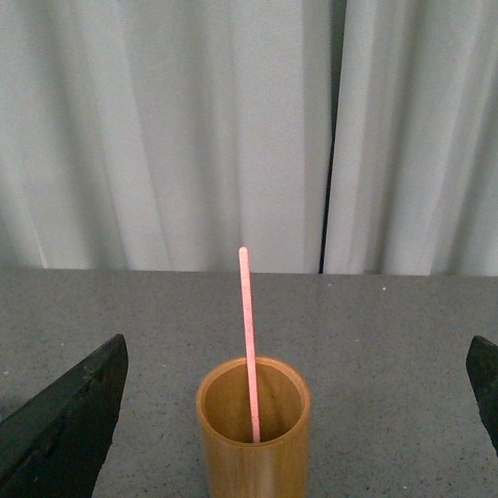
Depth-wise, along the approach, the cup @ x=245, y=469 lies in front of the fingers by 0.082 metres.
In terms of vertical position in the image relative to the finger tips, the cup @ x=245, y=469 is further down.
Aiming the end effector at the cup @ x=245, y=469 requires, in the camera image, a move down.
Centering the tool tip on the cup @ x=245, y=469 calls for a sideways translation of 0.015 metres to the left.
